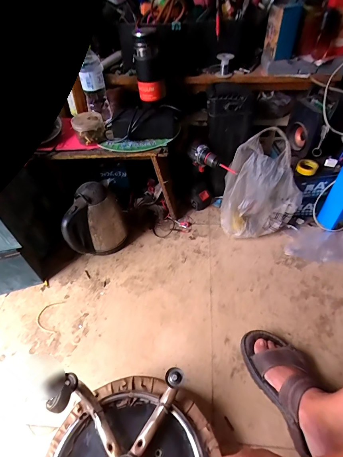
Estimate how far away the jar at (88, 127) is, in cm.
79.7
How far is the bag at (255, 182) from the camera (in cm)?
82.6
